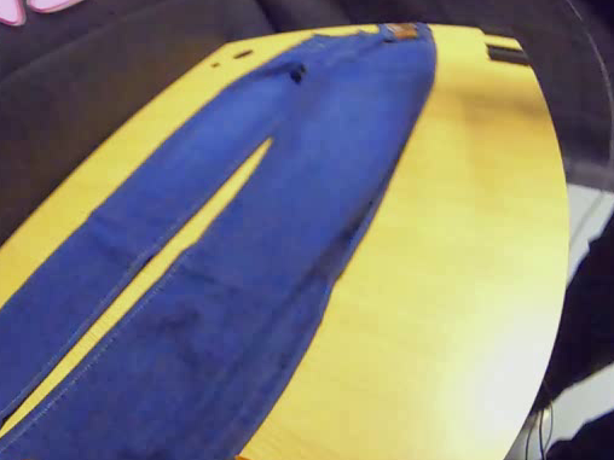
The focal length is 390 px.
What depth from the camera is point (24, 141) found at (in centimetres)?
52.0

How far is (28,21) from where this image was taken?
1.498 feet

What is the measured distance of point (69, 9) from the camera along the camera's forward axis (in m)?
0.519

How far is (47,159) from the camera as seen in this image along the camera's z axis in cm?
57.1

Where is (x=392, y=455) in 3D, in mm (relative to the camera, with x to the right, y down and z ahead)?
(66, 138, 191)

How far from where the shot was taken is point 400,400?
0.713ft

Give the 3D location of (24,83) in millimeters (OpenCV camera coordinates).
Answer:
(-430, -315, 492)

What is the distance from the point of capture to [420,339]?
246 millimetres

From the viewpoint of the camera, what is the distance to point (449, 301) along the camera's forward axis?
0.859 feet

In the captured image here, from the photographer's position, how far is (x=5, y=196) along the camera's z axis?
0.508 meters

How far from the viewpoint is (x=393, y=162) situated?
15.06 inches

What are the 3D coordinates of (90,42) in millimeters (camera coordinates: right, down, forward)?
(-347, -428, 579)
